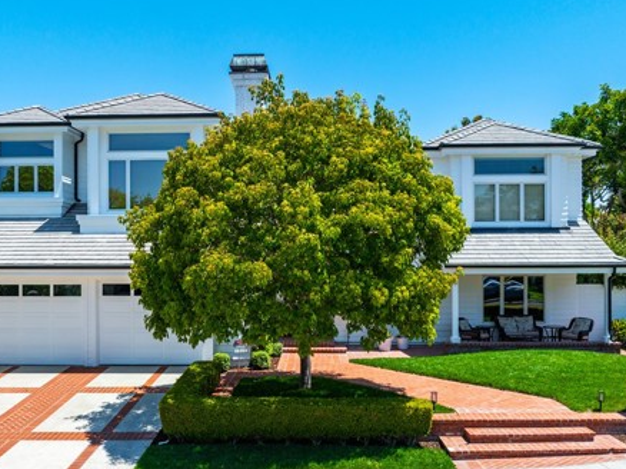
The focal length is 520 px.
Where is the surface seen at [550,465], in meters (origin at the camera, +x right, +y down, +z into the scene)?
(4.07, 3.96, 8.91)

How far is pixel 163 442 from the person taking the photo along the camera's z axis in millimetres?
9671

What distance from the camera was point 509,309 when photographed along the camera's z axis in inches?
747

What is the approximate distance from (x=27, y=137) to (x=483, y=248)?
15.8 m

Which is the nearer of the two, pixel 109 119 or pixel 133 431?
pixel 133 431

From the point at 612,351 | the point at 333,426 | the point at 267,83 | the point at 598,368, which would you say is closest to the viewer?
the point at 333,426

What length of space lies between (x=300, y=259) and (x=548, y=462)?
5.55m

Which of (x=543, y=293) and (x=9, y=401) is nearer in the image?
(x=9, y=401)

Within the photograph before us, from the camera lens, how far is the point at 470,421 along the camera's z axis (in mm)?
9938

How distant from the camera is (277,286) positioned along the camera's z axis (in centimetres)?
938

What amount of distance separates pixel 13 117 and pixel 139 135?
15.3 ft

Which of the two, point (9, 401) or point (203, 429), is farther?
point (9, 401)

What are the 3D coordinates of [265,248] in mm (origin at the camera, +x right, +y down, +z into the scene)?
(-869, 248, 9305)

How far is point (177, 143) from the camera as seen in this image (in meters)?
16.4

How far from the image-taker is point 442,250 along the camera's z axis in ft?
34.4

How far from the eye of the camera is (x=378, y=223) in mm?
9282

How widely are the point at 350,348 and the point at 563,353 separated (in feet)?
21.1

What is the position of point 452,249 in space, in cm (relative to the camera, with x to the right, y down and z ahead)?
(280, 31, 1065)

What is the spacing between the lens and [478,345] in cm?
1708

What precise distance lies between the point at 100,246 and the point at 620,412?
46.2 ft

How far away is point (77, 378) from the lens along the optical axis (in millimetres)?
14027

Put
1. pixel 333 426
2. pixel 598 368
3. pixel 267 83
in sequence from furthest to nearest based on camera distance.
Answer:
pixel 598 368 > pixel 267 83 > pixel 333 426

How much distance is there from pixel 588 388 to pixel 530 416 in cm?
302
